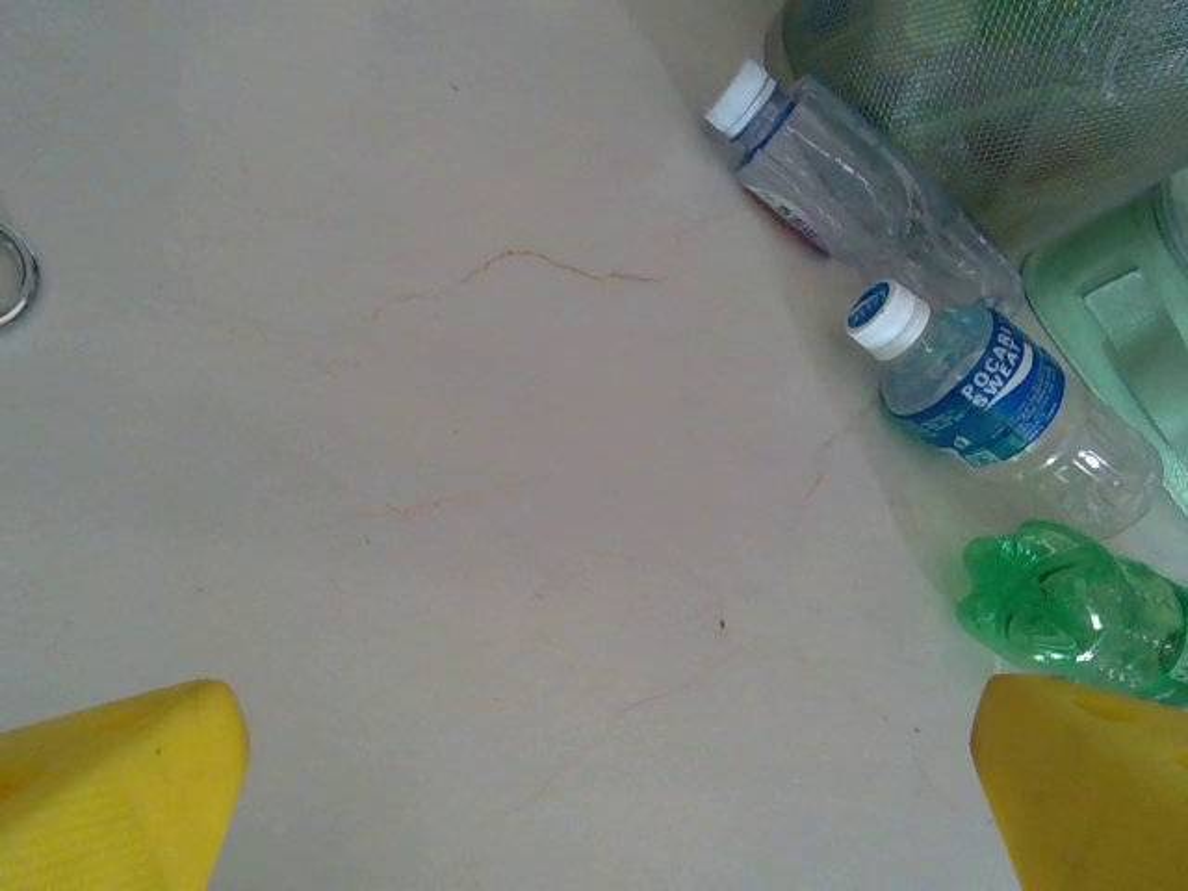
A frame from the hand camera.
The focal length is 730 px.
Quick check: is the blue-labelled bottle seen at (971, 385) narrow enough for fingers that open to 10cm? Answer in JSON. -> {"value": true}
Should the green bottle seen at (1062, 607) go down or up in the frame in order to reach the blue-labelled bottle seen at (971, 385)? Answer in JSON. -> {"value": "up"}
which direction does the blue-labelled bottle seen at (971, 385) have to move sideways to be centered in the pic? Answer in JSON. -> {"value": "left"}
